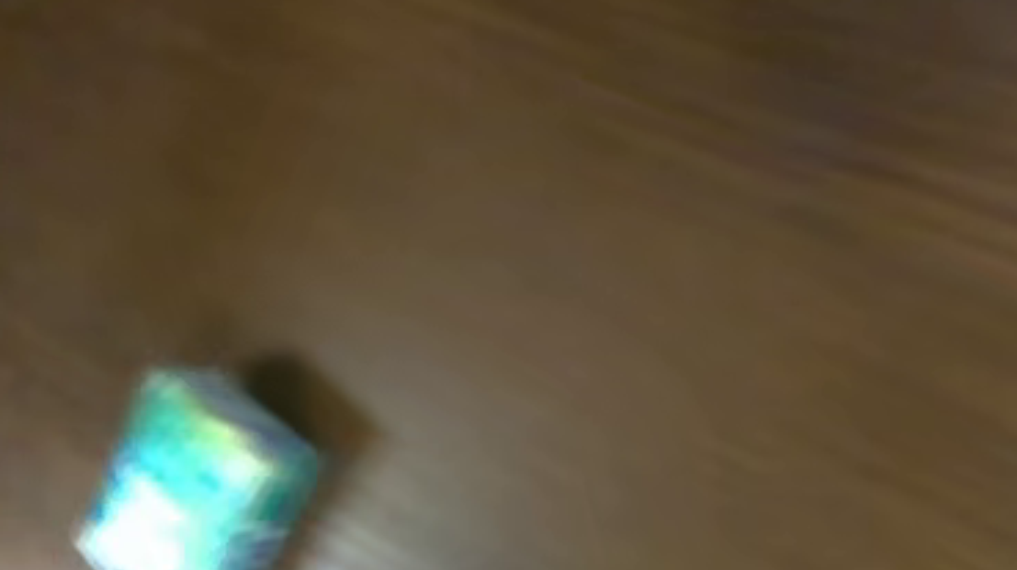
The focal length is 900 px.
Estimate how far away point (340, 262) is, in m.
0.286
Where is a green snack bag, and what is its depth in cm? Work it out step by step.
Pixel: (210, 480)
Opposite edges: (113, 463), (278, 551)
Apparent span = sqrt((278 - 113)^2 + (551 - 463)^2) = 187 px
True span ≈ 5.9 cm
Distance from the camera = focal length * true span / apparent span = 900 * 5.9 / 187 = 28.4 cm
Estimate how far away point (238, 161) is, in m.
0.307
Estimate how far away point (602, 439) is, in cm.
24.4
